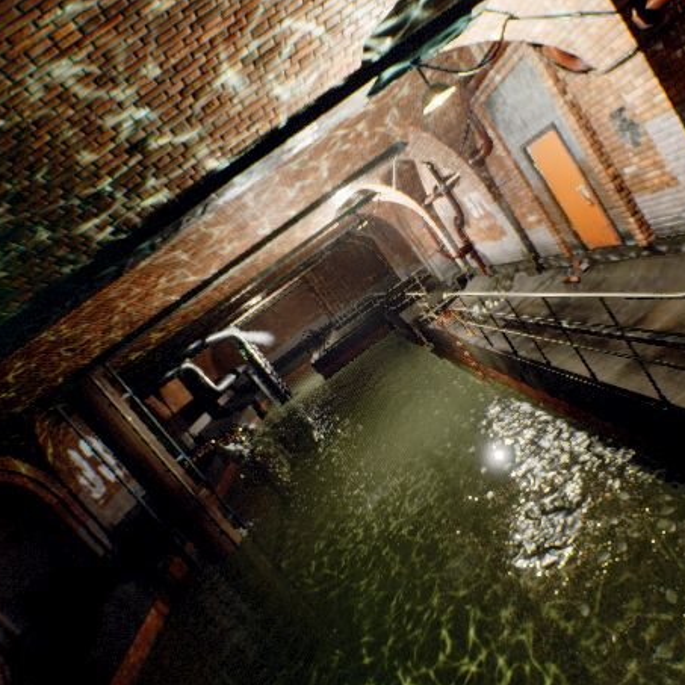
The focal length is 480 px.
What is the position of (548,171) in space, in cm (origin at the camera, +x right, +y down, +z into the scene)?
(349, -288, 792)

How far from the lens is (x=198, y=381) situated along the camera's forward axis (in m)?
24.8

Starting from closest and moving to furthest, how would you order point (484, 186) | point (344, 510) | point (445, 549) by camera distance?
point (484, 186) → point (445, 549) → point (344, 510)

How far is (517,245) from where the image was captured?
10.6 metres

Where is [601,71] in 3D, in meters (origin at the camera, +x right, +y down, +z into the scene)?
(2.96, -3.07, 5.30)

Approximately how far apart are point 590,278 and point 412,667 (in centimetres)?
944

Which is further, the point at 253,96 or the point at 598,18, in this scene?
the point at 598,18

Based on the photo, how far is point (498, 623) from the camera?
1044 cm

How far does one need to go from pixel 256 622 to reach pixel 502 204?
14.0 meters

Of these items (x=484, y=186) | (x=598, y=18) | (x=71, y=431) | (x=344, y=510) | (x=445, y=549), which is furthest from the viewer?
(x=344, y=510)

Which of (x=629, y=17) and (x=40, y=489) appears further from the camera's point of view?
(x=40, y=489)

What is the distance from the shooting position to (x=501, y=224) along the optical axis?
1064cm

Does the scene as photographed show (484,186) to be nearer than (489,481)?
Yes

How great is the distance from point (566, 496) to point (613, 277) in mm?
6148

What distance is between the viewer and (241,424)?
26184mm

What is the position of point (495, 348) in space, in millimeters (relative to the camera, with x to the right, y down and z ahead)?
(3050, 132, 9328)

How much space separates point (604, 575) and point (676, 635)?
6.12ft

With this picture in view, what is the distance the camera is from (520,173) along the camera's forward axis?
28.3 feet

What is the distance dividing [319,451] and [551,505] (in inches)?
805

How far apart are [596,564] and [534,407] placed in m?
3.42

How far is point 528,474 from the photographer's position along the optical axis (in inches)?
518

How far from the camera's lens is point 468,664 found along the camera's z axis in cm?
1012

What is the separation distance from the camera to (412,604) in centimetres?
1304
